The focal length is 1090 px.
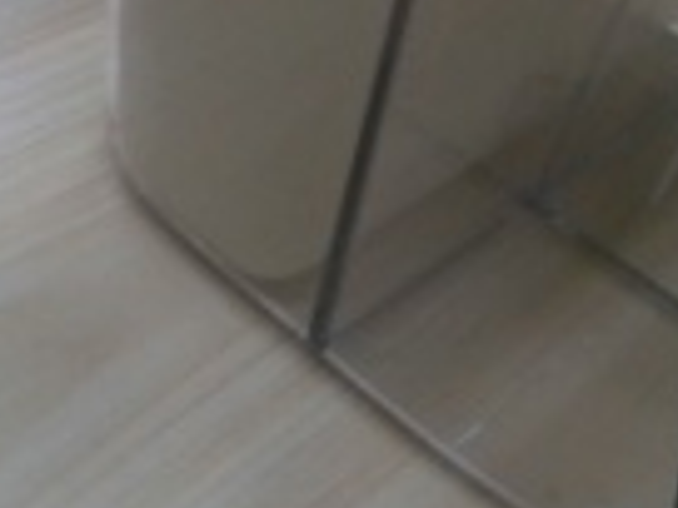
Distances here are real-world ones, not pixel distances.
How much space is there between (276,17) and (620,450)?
9.7cm

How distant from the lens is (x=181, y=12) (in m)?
0.175

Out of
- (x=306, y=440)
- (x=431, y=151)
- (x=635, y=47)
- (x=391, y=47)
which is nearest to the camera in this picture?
(x=391, y=47)

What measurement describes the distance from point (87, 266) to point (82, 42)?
0.237ft

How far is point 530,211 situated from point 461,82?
41mm

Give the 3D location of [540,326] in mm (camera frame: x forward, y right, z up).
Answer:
(214, 37, -14)

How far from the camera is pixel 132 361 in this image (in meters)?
0.188

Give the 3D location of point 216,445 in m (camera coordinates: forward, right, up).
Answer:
(0.180, -0.021, -0.032)

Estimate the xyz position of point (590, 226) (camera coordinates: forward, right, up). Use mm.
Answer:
(237, 51, 5)

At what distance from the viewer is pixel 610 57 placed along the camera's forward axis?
239 millimetres

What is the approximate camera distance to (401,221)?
226mm

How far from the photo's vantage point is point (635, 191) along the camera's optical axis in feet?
0.816

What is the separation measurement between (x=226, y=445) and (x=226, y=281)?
1.48 inches

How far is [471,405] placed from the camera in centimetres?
19.6

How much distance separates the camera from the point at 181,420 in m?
0.181

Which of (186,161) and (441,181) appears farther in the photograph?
(441,181)

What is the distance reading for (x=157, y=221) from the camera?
8.44 inches

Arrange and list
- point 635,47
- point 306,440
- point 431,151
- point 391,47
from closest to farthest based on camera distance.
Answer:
1. point 391,47
2. point 306,440
3. point 431,151
4. point 635,47

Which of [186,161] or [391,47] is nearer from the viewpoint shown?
[391,47]

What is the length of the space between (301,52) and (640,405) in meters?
0.093

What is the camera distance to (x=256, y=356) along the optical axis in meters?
0.195

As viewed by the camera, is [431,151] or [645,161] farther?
[645,161]

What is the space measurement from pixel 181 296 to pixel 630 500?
0.282 ft
